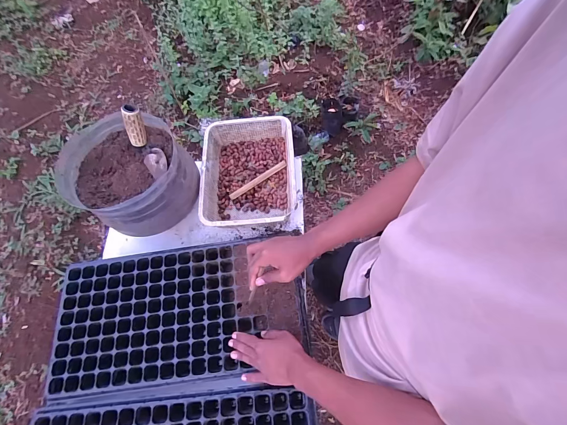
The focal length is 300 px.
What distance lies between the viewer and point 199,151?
68.01 inches

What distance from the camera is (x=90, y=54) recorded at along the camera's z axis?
2.14 metres

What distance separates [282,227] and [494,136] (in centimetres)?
52.9

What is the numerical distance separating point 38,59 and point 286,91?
1767mm

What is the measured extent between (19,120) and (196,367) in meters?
2.13

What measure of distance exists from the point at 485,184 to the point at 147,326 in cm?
64.3

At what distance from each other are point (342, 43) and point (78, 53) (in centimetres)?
188.5

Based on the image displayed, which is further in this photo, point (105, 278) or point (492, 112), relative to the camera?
point (105, 278)

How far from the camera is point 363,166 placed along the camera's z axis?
5.034 feet

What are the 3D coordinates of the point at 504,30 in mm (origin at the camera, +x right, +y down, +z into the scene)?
(168, -139, 225)

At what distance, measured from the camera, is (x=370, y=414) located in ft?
1.12

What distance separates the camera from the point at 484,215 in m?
0.22

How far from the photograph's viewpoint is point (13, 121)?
1.84 m

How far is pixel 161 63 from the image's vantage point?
177.9 centimetres

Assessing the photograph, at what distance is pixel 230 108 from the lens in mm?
1655

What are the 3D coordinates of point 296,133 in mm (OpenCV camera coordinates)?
(63, -381, 1425)

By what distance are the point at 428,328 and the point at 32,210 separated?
77.87 inches

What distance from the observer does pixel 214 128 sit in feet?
2.51

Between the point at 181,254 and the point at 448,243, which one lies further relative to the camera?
the point at 181,254

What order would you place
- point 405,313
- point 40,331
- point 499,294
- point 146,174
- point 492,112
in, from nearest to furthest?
point 499,294
point 492,112
point 405,313
point 146,174
point 40,331

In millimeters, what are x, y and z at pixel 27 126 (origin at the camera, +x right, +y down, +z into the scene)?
(-1566, -528, 1810)

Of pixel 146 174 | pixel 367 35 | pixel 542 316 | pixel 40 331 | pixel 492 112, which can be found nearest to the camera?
pixel 542 316

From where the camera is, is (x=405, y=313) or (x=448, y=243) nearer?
(x=448, y=243)
